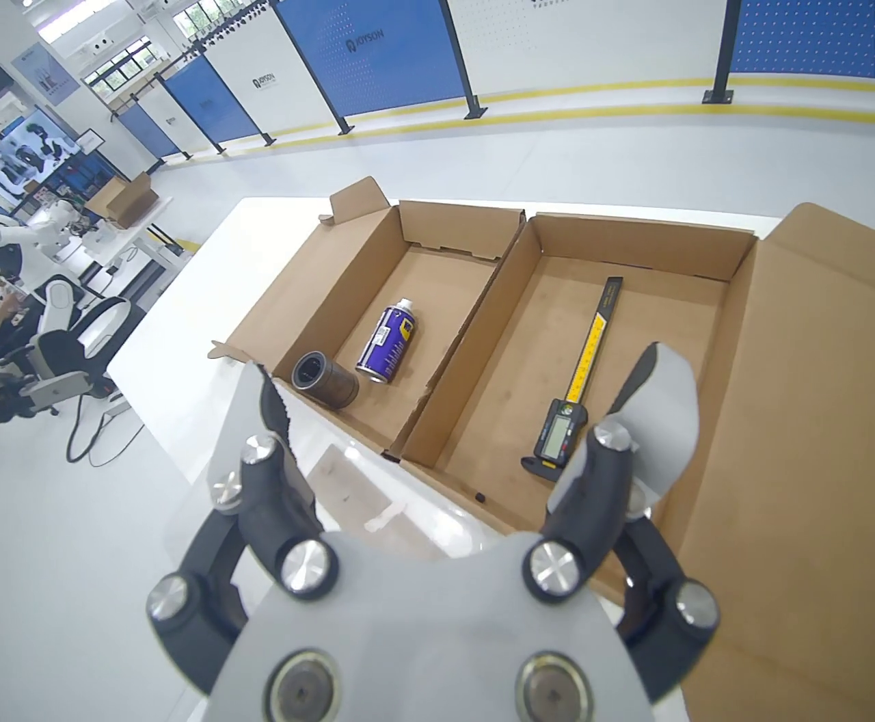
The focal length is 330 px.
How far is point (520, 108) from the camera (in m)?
2.180
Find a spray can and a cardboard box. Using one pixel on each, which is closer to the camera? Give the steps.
Spray can: at (381, 357), depth ≈ 39.9 cm
Cardboard box: at (123, 202), depth ≈ 196.8 cm
Compare the depths: 39.9 < 196.8
Answer: spray can
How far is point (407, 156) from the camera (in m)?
2.447
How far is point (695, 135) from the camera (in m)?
1.489
